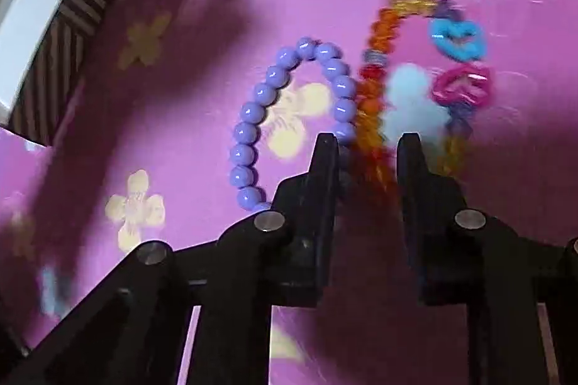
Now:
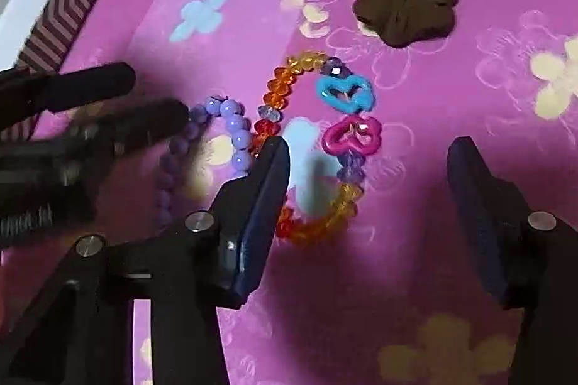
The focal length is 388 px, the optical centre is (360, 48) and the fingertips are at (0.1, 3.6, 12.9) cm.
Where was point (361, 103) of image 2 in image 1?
[474, 50]
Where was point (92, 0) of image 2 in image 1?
out of view
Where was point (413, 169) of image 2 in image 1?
[535, 118]
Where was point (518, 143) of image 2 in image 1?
out of view
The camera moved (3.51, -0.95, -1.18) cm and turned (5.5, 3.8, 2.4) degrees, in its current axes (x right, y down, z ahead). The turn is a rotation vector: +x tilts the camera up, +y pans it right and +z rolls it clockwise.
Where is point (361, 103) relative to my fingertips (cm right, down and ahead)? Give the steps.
In image 1: (474, 50)
Lens distortion: small
Corrected for the turn = (474, 50) rotated by (-5.5, -3.8, -2.4) degrees = (448, 83)
Parallax in x = 448 − 361 = 87 px
Pixels from centre = 448 − 360 = 88 px
Depth = (focal length × move right − pixels from centre × move ahead) ÷ parallax = (388 × 3.51 − 88 × (-1.18)) ÷ 87 = (1361.88 − (-103.84)) ÷ 87 = 1465.72 ÷ 87 = 16.8 cm
Right of the camera = (x − centre x) × depth ÷ focal length = (361 − 360) × 16.8 ÷ 388 = 0.0 cm
Down from the camera = (y − centre y) × depth ÷ focal length = (103 − 48) × 16.8 ÷ 388 = 2.4 cm
Offset = (right, down, depth) − fingertips = (0.0, 2.4, 16.8) − (0.1, 3.6, 12.9) = (-0.1, -1.2, 3.9) cm
Would the fingertips close on that exact spot? no
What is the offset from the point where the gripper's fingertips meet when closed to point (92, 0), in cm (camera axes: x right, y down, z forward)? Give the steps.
In image 1: out of view, so can't triangulate
Depth ≈ 25.4 cm
Right of the camera ≈ -21.5 cm
Down from the camera ≈ -3.8 cm
Offset = (right, down, depth) − fingertips = (-21.5, -3.8, 25.4) − (0.1, 3.6, 12.9) = (-21.6, -7.4, 12.5) cm
Would the fingertips close on that exact spot? no
